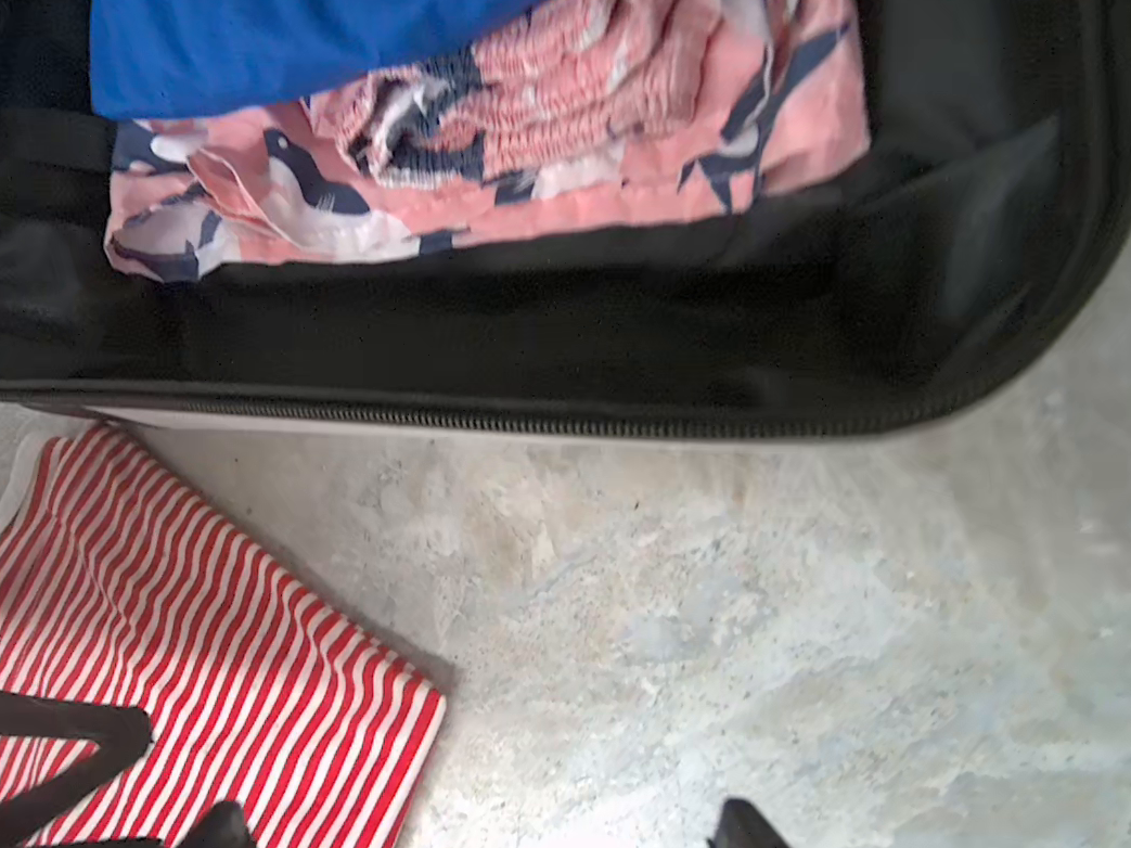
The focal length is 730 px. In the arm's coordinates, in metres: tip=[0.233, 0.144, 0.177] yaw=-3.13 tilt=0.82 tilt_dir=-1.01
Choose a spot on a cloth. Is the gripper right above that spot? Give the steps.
Cloth: pixel (227, 627)
Spot straight below the gripper: (715, 682)
Error right in the picture ≈ -0.217 m
Error up in the picture ≈ 0.014 m
Picture right, in the arm's axes = (cos(yaw), sin(yaw)) = (cos(-3.13), sin(-3.13)) = (-1.000, -0.012)
Picture up, in the arm's axes = (-sin(yaw), cos(yaw)) = (0.012, -1.000)
Move = error right × picture right + error up × picture up = -0.217 × (-1.000, -0.012) + 0.014 × (0.012, -1.000) = (0.217, -0.011) m
Target = tip + move = (0.233, 0.144) + (0.217, -0.011) = (0.450, 0.133) m
Length of the move = √(0.217² + (-0.011)²) = 0.217 m
Lined up (within 0.02 m)? 0.217 ≥ 0.02, so no
